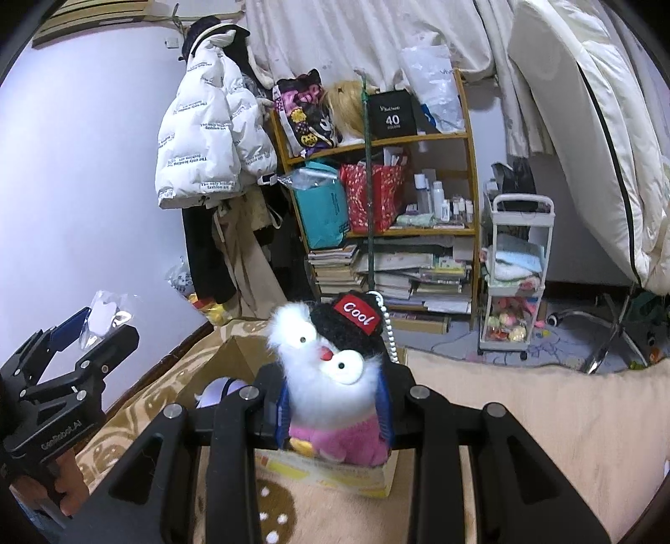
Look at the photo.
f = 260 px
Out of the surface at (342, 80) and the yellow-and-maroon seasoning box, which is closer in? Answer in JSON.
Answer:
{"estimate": null}
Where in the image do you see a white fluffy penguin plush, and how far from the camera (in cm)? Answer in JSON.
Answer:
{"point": [330, 372], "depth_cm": 9.4}
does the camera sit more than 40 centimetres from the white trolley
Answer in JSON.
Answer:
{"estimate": true}
